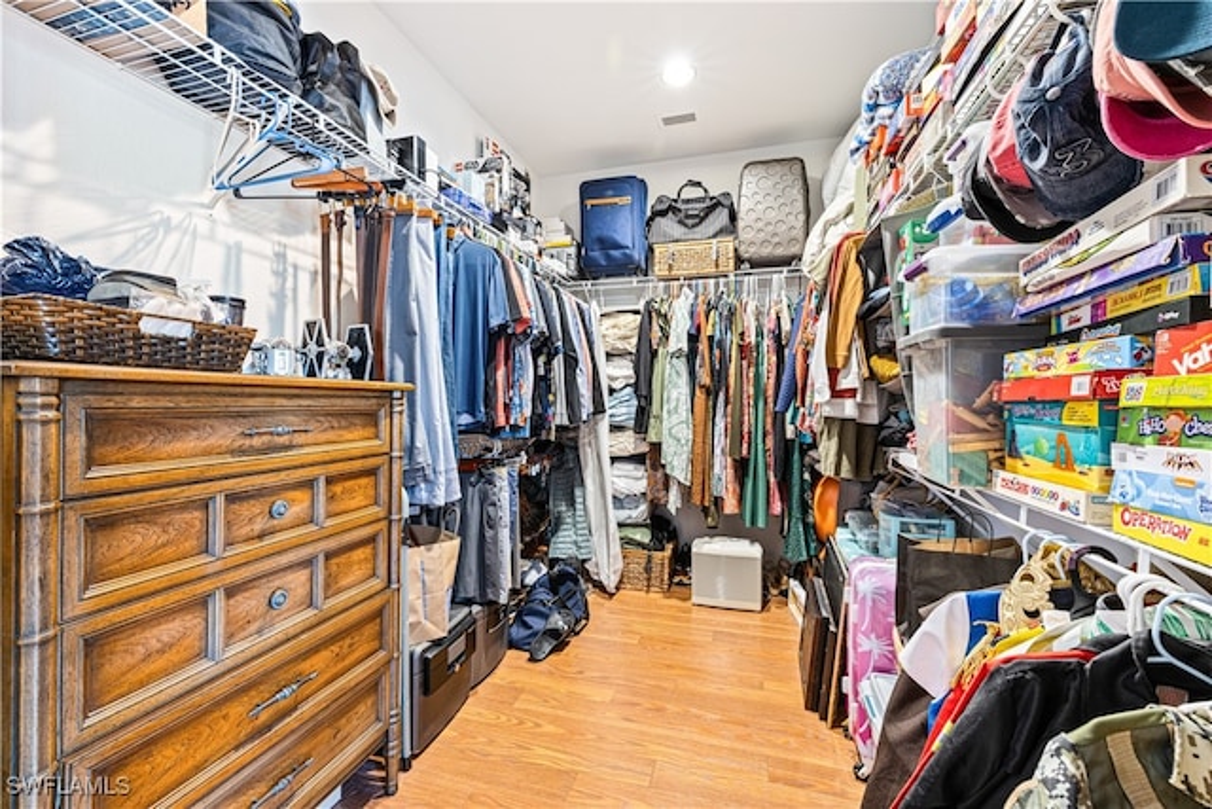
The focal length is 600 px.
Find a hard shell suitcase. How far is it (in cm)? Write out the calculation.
Position in the image: (868, 643)
Edges: (864, 770), (873, 557)
Span in pixels = √((873 − 864)² + (770 − 557)²) = 213 px
True span ≈ 59.4 cm
Depth = focal length × true span ÷ span in pixels = 600 × 59.4 ÷ 213 = 167.3 cm
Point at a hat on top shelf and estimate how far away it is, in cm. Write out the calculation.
Position in the image: (1069, 133)
Edges: (1067, 25), (1086, 216)
Span in pixels = √((1086 − 1067)² + (216 − 25)²) = 192 px
True span ≈ 27.2 cm
Depth = focal length × true span ÷ span in pixels = 600 × 27.2 ÷ 192 = 85.0 cm
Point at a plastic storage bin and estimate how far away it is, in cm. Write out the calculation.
Position in the image: (959, 406)
Edges: (955, 485), (961, 338)
Span in pixels = √((961 − 955)² + (485 − 338)²) = 147 px
True span ≈ 28.9 cm
Depth = focal length × true span ÷ span in pixels = 600 × 28.9 ÷ 147 = 118.0 cm
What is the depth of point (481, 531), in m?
2.27
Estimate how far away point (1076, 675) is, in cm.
74.6
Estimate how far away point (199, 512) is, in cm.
111.7
